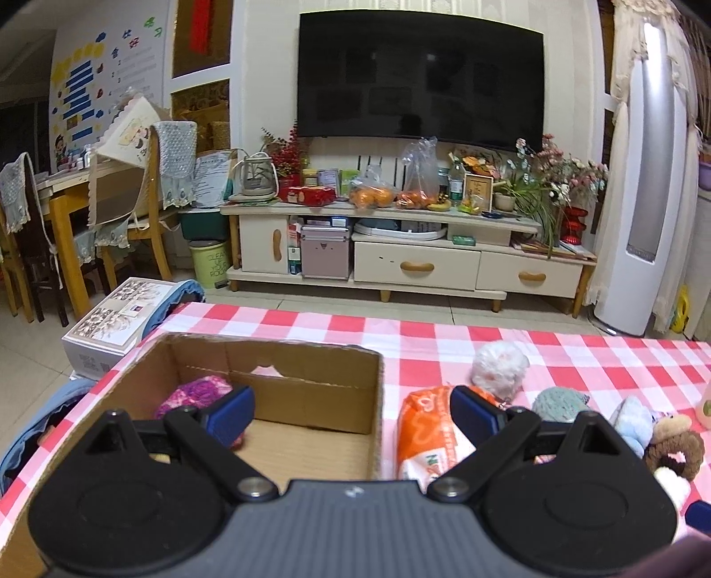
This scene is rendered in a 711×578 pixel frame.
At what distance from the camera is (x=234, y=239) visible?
1434 mm

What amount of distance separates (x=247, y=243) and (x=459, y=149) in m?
1.064

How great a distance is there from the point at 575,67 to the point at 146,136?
2.043 m

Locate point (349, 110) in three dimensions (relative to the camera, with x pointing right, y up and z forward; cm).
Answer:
(-1.9, 89.9, 129.3)

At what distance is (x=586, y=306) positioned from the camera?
1343 millimetres

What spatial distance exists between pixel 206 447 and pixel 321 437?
241 mm

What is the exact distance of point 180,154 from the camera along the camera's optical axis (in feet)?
4.102

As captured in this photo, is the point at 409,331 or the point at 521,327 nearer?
the point at 409,331

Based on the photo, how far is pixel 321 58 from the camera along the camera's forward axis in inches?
46.53

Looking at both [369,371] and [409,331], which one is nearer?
[369,371]

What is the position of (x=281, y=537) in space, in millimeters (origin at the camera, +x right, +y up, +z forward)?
(-13, -39, 47)

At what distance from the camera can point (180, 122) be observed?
1.185m

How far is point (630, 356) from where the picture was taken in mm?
403

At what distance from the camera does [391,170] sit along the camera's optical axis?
1450 mm

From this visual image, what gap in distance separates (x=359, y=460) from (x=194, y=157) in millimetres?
1631

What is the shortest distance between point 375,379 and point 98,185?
145.5cm

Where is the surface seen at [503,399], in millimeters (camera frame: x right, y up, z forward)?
(168, -99, 337)

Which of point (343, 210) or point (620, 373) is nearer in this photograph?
point (620, 373)

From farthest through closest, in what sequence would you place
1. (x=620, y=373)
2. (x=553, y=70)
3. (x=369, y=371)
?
1. (x=553, y=70)
2. (x=620, y=373)
3. (x=369, y=371)

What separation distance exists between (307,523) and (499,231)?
1413 mm

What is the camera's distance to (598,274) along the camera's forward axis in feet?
3.961

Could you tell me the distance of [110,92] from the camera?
132.7 cm

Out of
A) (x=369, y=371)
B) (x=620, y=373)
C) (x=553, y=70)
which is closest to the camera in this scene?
(x=369, y=371)
